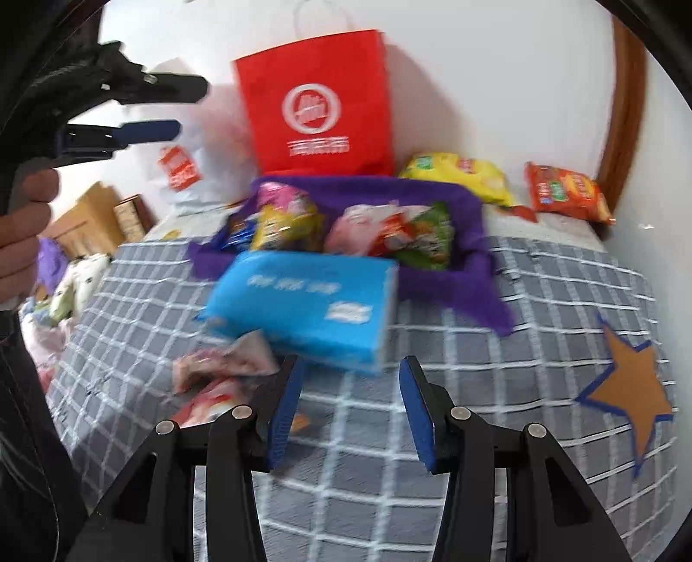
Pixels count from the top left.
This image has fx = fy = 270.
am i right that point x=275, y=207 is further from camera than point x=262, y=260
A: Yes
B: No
A
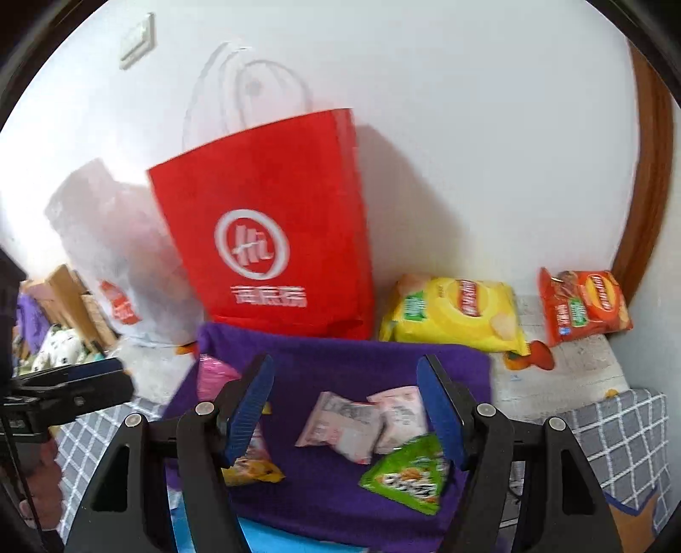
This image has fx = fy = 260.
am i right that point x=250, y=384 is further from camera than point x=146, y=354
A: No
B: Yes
A
